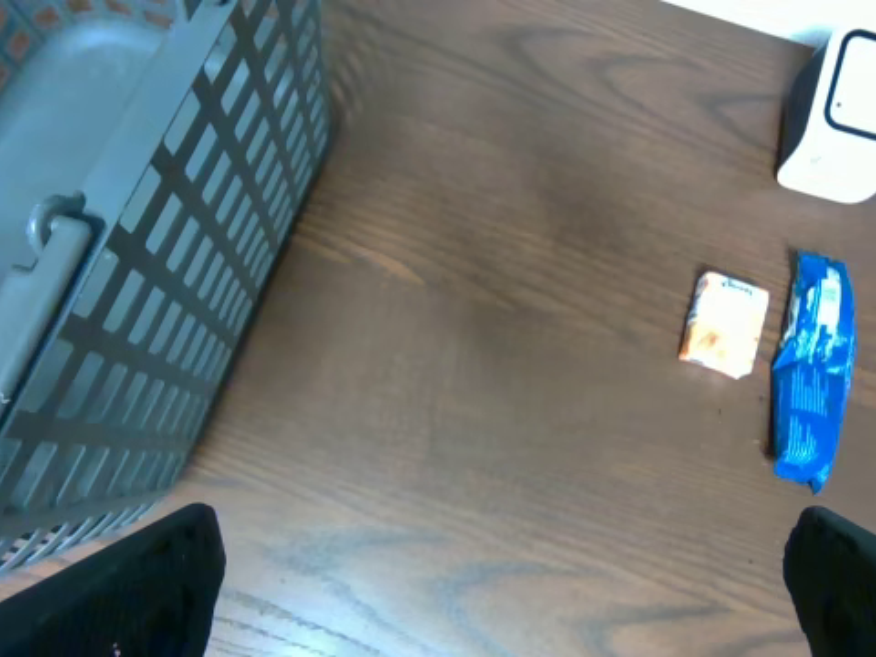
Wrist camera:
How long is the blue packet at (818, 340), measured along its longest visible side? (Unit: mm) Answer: The actual length of the blue packet at (818, 340) is close to 184 mm.
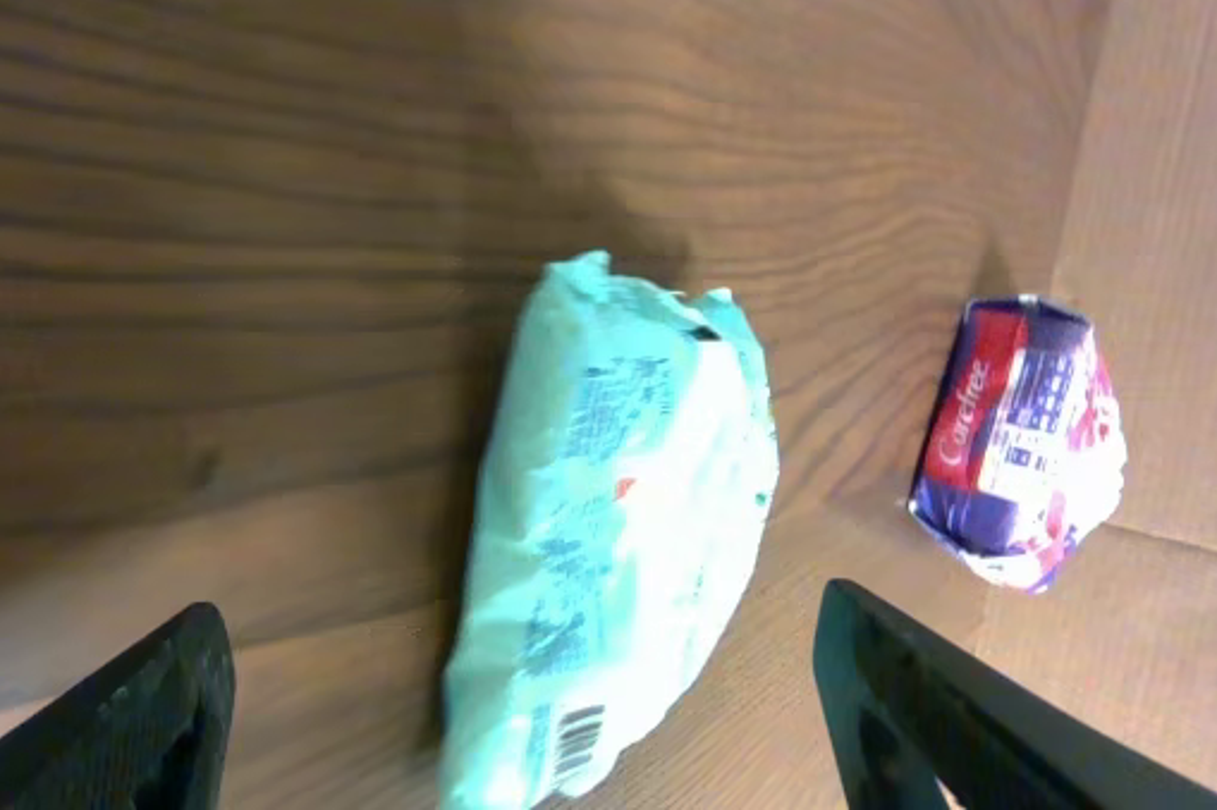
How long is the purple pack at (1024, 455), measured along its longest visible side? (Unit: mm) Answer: The actual length of the purple pack at (1024, 455) is close to 138 mm.
